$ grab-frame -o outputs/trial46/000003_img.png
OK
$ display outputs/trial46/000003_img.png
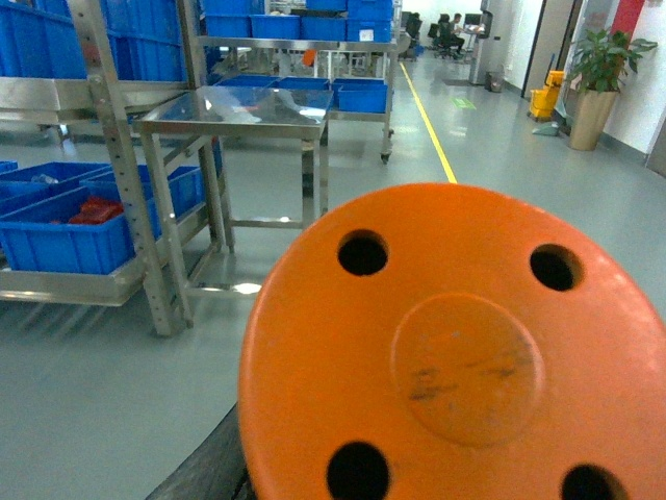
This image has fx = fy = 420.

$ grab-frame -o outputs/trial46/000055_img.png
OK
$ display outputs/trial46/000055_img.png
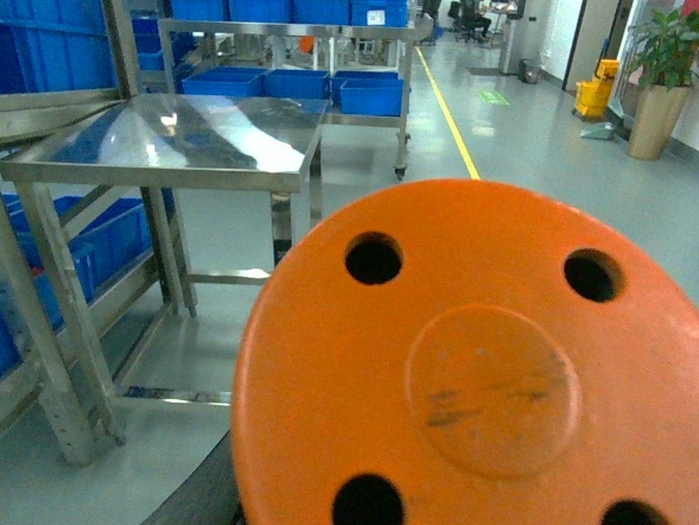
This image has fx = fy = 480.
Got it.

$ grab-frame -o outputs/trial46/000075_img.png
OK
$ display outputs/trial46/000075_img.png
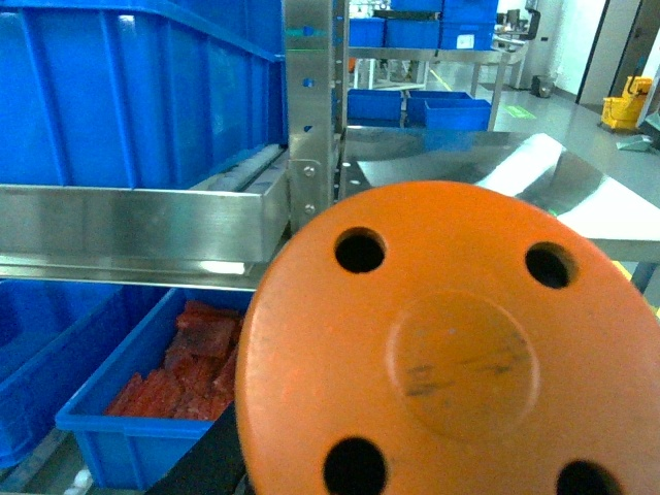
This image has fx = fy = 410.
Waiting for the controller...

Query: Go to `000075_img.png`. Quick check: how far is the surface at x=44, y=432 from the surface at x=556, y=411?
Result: Around 40 inches, point to point.
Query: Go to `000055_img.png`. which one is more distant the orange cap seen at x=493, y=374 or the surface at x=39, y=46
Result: The surface at x=39, y=46 is the farther one.
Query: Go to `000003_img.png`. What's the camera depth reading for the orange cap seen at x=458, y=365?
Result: Looks like 3 inches.
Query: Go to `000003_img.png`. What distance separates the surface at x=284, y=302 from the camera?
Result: Around 3 inches.
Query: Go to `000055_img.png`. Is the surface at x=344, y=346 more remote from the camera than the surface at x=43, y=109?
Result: No.
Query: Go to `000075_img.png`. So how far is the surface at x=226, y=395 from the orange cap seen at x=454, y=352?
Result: Approximately 33 inches.
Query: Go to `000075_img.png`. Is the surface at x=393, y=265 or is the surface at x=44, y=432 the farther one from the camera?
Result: The surface at x=44, y=432.
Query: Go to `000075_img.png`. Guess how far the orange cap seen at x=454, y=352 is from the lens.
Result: About 3 inches.
